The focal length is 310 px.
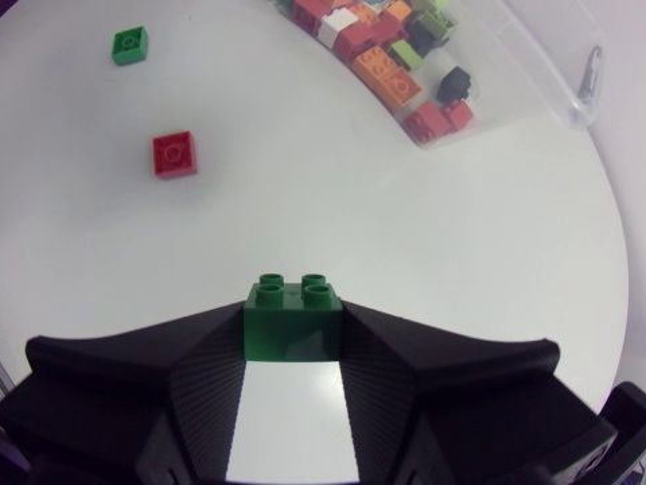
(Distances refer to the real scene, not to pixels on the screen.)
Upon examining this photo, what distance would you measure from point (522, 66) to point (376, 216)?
0.574 ft

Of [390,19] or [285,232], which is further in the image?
[285,232]

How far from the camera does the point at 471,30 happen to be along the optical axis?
12.3 cm

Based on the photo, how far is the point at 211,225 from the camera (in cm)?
23.5

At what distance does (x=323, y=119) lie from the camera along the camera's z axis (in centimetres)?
25.7

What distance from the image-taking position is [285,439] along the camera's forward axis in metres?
0.244

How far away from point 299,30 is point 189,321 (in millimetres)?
298

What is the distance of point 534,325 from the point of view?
12.26 inches

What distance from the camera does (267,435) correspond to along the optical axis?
0.240m

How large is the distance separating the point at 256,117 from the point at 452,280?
0.238 metres

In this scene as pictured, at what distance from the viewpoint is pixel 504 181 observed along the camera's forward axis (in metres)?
0.302

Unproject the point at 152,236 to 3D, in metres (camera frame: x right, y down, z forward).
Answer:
(-0.139, -0.004, 0.224)

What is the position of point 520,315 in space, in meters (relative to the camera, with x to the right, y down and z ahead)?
(0.237, 0.090, 0.304)

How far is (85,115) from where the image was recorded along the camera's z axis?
208mm

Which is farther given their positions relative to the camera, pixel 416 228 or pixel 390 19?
pixel 416 228

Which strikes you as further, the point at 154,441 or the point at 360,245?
the point at 360,245

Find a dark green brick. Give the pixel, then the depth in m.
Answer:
(294, 314), 0.089 m

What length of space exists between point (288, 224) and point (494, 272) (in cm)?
22.5
